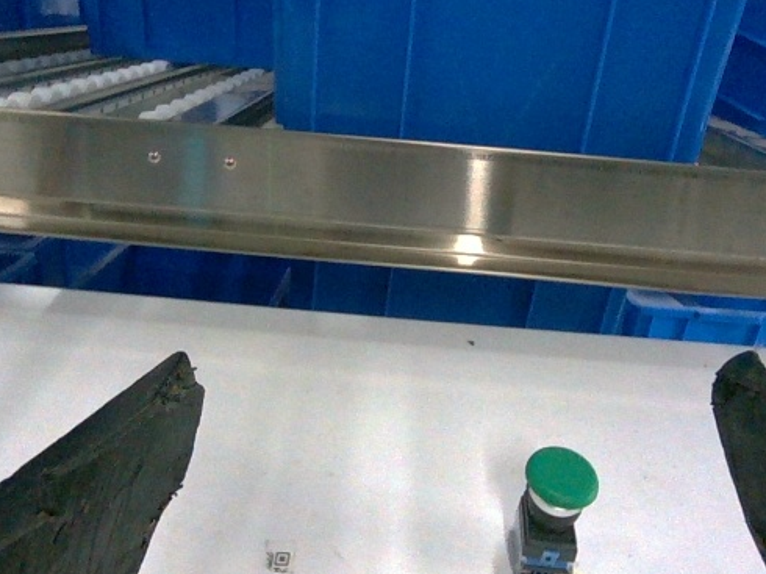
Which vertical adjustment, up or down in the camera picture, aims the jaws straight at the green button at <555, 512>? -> down
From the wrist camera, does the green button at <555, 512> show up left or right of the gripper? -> right
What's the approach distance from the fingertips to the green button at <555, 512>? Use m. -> 0.128
